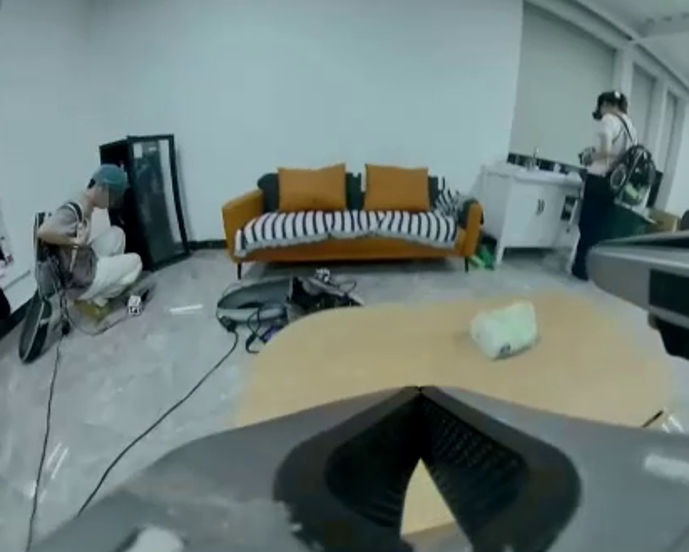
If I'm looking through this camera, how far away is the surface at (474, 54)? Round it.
Depth: 139 cm.

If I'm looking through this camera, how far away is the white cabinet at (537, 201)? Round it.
Depth: 152 cm.

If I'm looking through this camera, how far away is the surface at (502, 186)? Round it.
Depth: 160 cm.

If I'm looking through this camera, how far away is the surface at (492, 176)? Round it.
Depth: 171 cm.

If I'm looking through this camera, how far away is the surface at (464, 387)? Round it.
Depth: 41 cm.

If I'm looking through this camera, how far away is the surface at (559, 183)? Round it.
Depth: 142 cm.

